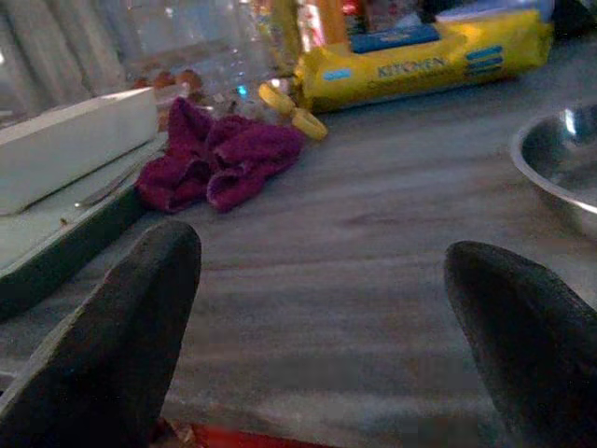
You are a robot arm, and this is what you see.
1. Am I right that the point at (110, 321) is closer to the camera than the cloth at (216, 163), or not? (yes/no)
Yes
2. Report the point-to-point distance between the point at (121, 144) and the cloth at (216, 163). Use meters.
Looks like 0.154m.
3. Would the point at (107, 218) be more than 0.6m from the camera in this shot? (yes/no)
No
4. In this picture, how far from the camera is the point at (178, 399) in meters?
Maybe 0.142m.
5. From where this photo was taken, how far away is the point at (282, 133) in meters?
The depth is 0.301m.
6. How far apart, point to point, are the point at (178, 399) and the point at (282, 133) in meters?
Estimated: 0.215m.
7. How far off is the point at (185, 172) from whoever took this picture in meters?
I'd say 0.293m.
